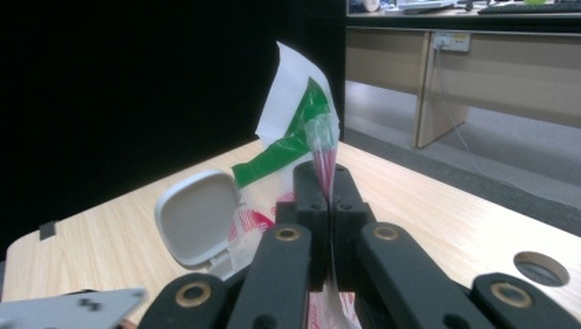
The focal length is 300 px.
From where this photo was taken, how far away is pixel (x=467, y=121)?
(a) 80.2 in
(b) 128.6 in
a
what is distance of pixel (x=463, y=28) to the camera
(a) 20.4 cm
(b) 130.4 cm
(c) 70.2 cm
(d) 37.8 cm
b
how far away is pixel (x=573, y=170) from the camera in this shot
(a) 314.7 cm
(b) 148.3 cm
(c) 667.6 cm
b
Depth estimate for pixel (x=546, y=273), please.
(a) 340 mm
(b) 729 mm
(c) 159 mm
a
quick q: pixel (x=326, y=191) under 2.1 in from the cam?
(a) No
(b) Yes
a
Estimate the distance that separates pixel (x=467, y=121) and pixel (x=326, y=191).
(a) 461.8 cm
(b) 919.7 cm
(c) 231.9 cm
c
